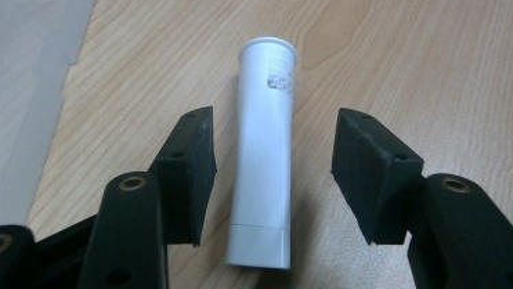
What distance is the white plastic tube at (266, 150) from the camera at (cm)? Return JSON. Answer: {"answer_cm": 11.1}
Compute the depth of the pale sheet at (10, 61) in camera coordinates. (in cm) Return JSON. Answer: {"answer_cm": 15.4}
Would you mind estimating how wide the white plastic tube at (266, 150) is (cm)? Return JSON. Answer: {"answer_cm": 1.9}
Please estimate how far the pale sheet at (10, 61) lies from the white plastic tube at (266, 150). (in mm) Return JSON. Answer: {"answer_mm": 143}
